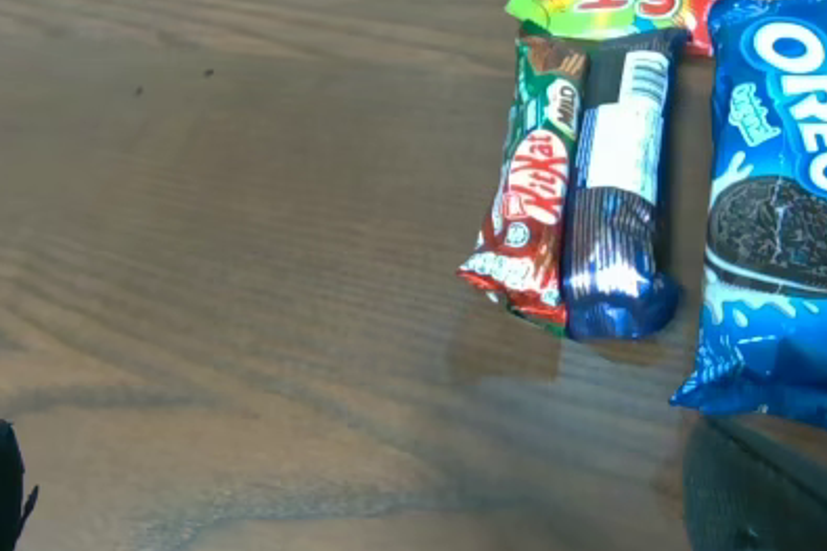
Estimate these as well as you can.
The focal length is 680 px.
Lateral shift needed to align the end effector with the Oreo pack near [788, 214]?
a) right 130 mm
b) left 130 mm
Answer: a
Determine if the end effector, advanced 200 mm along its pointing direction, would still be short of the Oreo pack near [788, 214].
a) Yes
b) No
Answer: b
